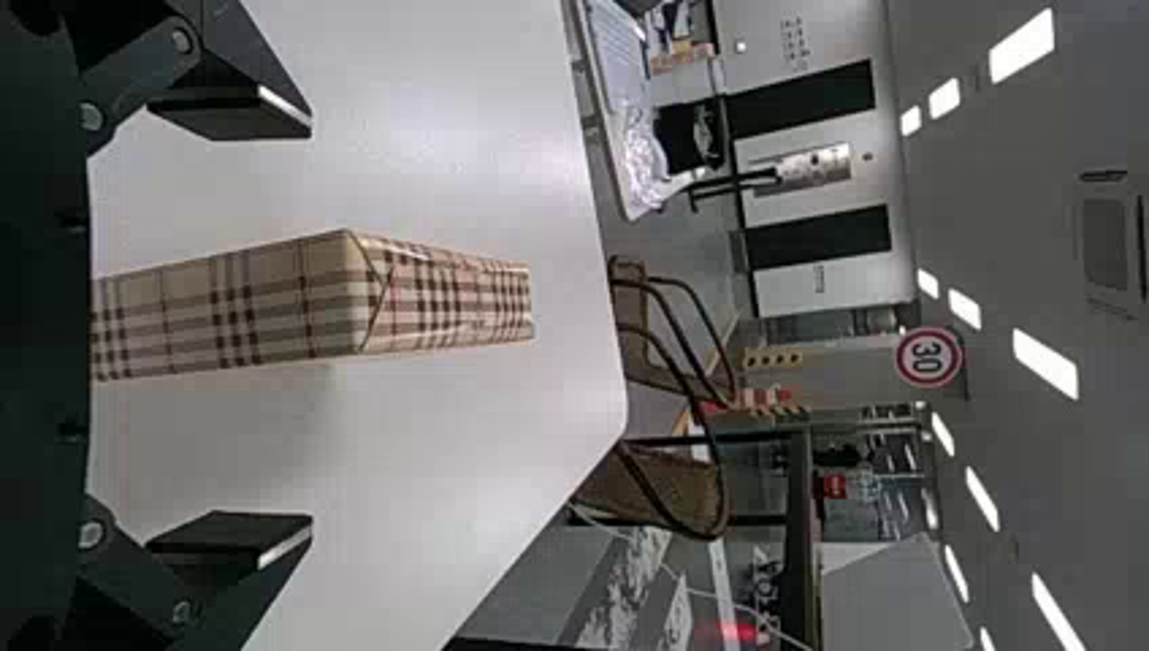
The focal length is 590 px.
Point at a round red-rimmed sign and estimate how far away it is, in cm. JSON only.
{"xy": [930, 359], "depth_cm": 441.5}
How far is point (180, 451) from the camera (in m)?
0.246
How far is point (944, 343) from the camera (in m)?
4.358
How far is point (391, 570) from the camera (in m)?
0.343
